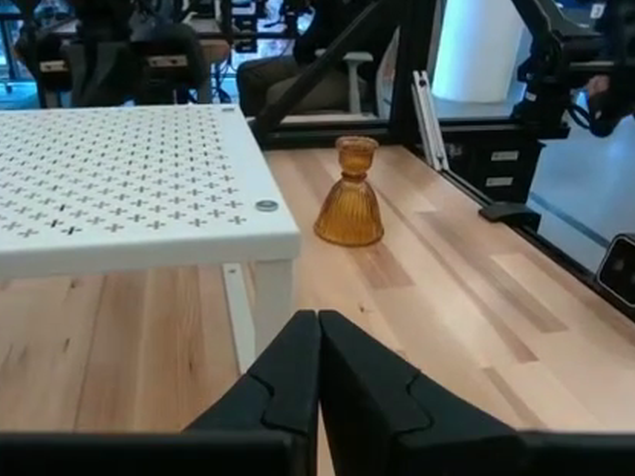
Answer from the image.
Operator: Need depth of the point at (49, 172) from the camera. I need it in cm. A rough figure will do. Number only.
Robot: 25
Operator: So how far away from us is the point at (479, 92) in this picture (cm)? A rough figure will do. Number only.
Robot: 424
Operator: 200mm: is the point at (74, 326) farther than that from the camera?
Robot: Yep.
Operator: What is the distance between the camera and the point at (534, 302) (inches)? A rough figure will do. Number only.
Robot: 17
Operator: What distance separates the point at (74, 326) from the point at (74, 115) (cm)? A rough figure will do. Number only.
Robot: 16
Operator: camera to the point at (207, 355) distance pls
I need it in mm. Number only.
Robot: 339
